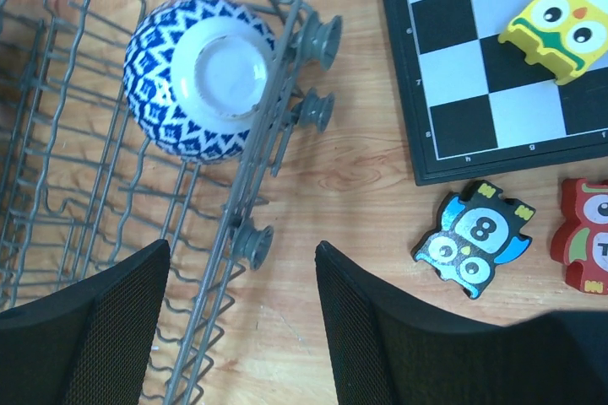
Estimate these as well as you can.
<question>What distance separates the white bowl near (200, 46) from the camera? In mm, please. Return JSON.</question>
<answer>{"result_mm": 206}</answer>
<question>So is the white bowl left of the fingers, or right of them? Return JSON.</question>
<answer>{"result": "left"}</answer>
